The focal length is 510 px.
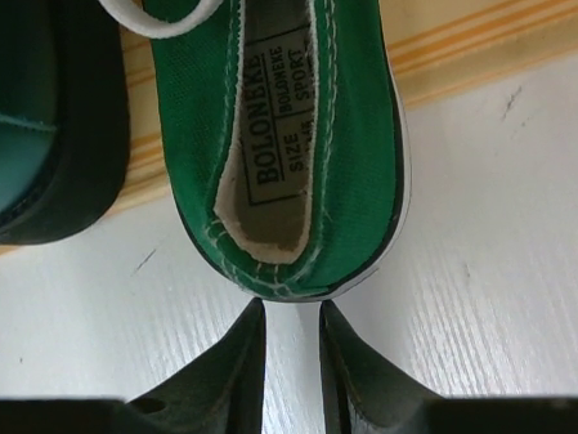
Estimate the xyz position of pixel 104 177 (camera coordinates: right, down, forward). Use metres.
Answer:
(-0.059, -0.013, 0.164)

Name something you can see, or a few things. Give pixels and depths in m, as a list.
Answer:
- table [558, 254]: 0.157 m

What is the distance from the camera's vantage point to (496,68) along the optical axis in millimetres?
159

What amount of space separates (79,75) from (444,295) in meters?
0.131

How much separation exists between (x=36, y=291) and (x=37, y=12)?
100 mm

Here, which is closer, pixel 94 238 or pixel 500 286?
pixel 500 286

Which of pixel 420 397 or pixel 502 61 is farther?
pixel 502 61

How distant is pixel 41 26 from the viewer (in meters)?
0.138

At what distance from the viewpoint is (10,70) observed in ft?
0.416

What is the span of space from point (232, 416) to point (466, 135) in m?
0.118

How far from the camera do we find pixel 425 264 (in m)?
0.164

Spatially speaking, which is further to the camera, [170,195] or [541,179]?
[170,195]

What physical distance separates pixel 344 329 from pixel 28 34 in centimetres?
11.1

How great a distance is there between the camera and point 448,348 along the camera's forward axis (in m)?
0.161

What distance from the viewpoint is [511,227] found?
16.0 centimetres

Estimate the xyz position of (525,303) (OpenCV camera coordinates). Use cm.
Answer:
(7.6, 2.8, 15.8)

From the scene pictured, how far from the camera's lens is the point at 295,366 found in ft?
0.555

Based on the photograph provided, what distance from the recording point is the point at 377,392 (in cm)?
8.1
